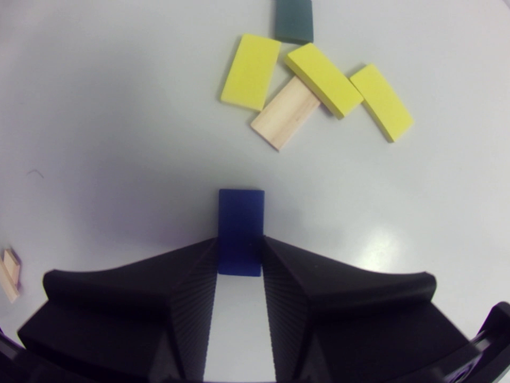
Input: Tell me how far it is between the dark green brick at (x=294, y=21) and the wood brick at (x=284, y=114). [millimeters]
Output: 57
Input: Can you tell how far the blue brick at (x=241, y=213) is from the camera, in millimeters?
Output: 124
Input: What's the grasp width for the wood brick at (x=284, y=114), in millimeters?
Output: 19
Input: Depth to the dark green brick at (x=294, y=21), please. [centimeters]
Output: 11.2
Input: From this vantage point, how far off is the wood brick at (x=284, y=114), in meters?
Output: 0.113
